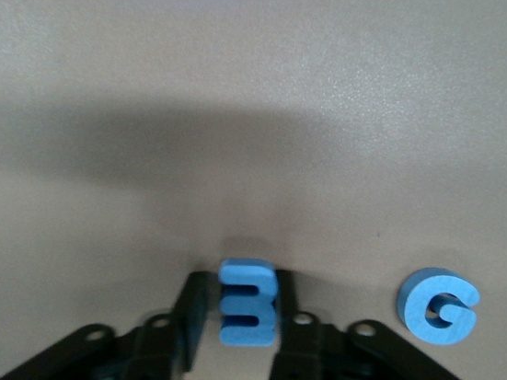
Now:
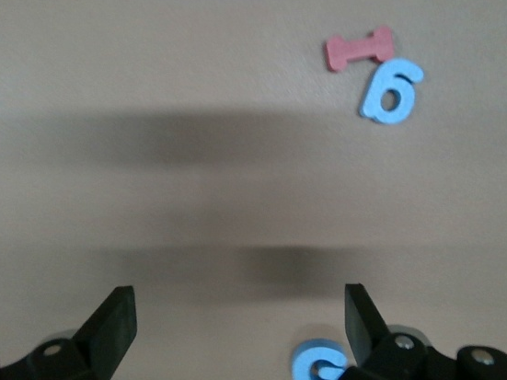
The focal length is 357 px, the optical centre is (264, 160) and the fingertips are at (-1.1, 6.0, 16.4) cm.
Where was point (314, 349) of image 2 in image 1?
[436, 279]
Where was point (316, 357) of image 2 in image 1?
[440, 289]
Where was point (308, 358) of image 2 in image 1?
[429, 290]
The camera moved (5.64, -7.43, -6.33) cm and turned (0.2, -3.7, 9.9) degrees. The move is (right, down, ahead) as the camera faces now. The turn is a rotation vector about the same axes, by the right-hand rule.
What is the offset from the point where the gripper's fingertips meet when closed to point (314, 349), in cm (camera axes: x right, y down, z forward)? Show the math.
Same point in image 1: (436, 279)
Lens distortion: small
Corrected for the turn = (436, 279) rotated by (-0.2, 3.7, -9.9) degrees = (484, 250)
Parallax in x = 484 − 314 = 170 px
Pixels from centre = 484 − 264 = 220 px
Depth = (focal length × move right − pixels from centre × move ahead) / parallax = (357 × 5.64 − 220 × (-6.33)) / 170 = (2013.48 − (-1392.6)) / 170 = 3406.08 / 170 = 20.0 cm
Right of the camera = (x − centre x) × depth / focal length = (314 − 264) × 20.0 / 357 = 2.8 cm
Down from the camera = (y − centre y) × depth / focal length = (349 − 160) × 20.0 / 357 = 10.6 cm
Offset = (right, down, depth) − fingertips = (2.8, 10.6, 20.0) − (-1.1, 6.0, 16.4) = (3.9, 4.6, 3.6) cm
Between the fingers? no
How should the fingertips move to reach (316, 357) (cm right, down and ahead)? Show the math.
Same point in image 1: (440, 289)
Lens distortion: small
Corrected for the turn = (440, 289) rotated by (-0.2, 3.7, -9.9) degrees = (491, 260)
Parallax in x = 491 − 316 = 175 px
Pixels from centre = 491 − 264 = 227 px
Depth = (focal length × move right − pixels from centre × move ahead) / parallax = (357 × 5.64 − 227 × (-6.33)) / 175 = (2013.48 − (-1436.91)) / 175 = 3450.39 / 175 = 19.7 cm
Right of the camera = (x − centre x) × depth / focal length = (316 − 264) × 19.7 / 357 = 2.9 cm
Down from the camera = (y − centre y) × depth / focal length = (357 − 160) × 19.7 / 357 = 10.9 cm
Offset = (right, down, depth) − fingertips = (2.9, 10.9, 19.7) − (-1.1, 6.0, 16.4) = (4.0, 4.9, 3.3) cm
Between the fingers? no
